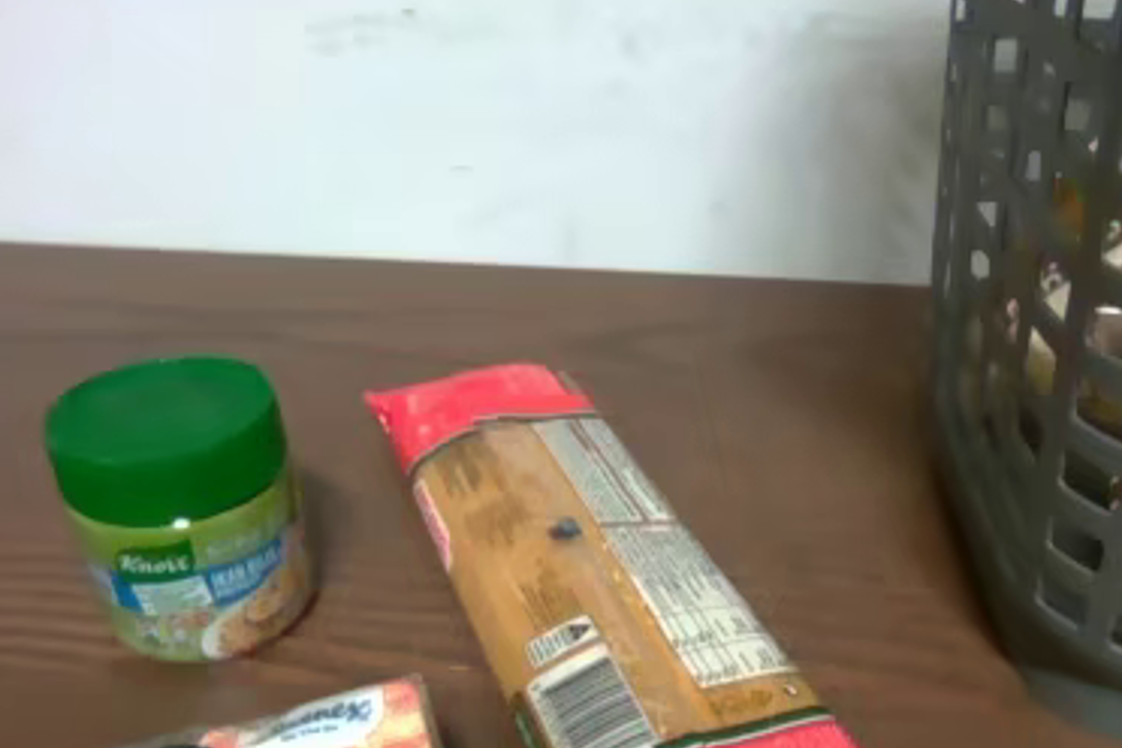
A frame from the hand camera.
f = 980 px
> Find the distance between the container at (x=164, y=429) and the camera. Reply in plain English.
Maybe 29.0 cm.
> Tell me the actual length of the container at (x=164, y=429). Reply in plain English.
Roughly 9.7 cm.
